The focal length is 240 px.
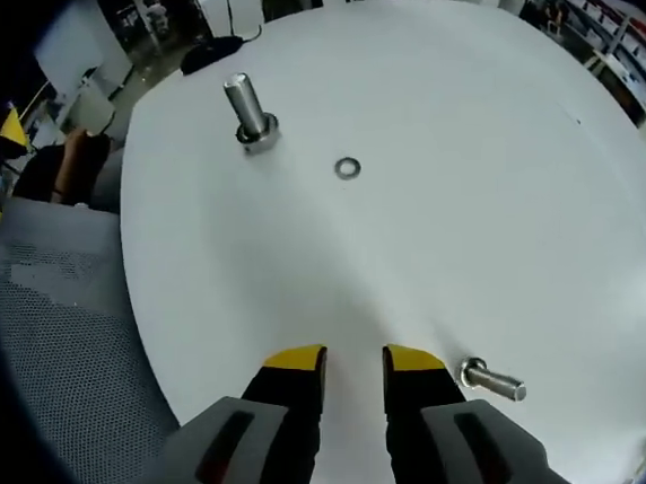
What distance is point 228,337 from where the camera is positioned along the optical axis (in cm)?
14.4

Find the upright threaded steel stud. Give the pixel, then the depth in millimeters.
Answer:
(249, 110), 150 millimeters

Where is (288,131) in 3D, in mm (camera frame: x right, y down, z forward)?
(-31, -95, 190)

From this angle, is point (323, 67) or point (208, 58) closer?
point (323, 67)

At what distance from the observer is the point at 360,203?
16.0 cm

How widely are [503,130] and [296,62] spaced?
24.6 centimetres

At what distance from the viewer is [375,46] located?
22.7cm

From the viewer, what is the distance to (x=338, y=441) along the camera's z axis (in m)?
0.113

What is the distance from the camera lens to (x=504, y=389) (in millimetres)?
66

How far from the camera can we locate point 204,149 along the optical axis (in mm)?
201

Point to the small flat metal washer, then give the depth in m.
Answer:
(348, 168), 0.170 m

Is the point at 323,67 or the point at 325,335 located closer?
the point at 325,335

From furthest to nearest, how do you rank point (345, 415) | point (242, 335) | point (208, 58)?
point (208, 58) > point (242, 335) > point (345, 415)

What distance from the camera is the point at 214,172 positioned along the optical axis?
0.189 m

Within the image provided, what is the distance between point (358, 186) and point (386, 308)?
0.279 feet

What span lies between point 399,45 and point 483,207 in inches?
9.86

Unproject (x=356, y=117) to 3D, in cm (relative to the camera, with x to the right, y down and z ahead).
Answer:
(2.7, -10.8, 18.6)

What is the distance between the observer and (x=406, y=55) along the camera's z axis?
0.215 meters

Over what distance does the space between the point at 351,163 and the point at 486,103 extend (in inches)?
6.89

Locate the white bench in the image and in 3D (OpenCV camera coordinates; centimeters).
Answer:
[474, 198], at (11.2, -3.3, 14.9)
